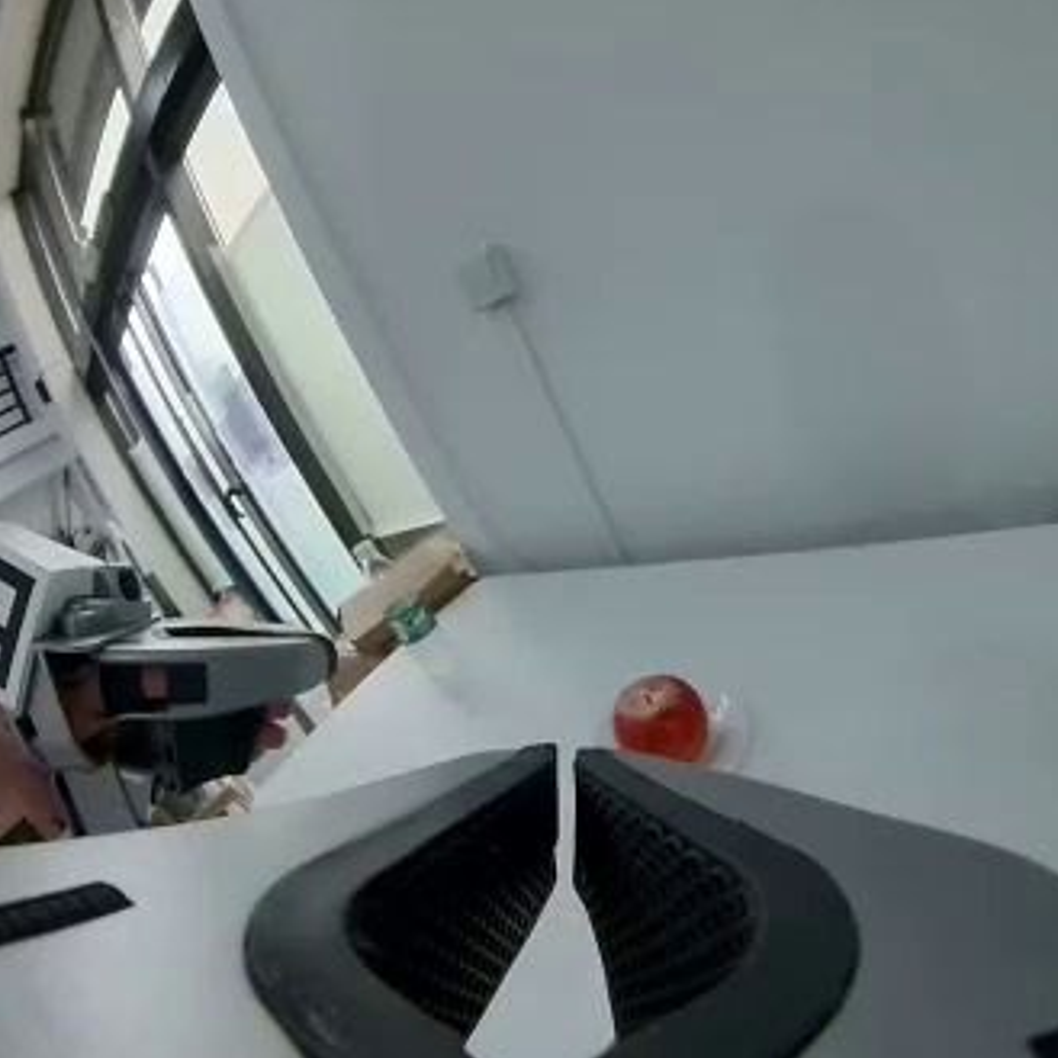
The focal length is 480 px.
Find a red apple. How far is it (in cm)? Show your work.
Pixel: (660, 712)
Endpoints: (612, 718), (705, 718)
Span in the image = 705 − 612 = 93 px
True span ≈ 7.4 cm
Distance from the camera = focal length × true span ÷ span in the image = 480 × 7.4 ÷ 93 = 38.2 cm
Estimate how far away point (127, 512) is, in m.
2.807
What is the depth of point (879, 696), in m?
0.344
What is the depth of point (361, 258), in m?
0.783
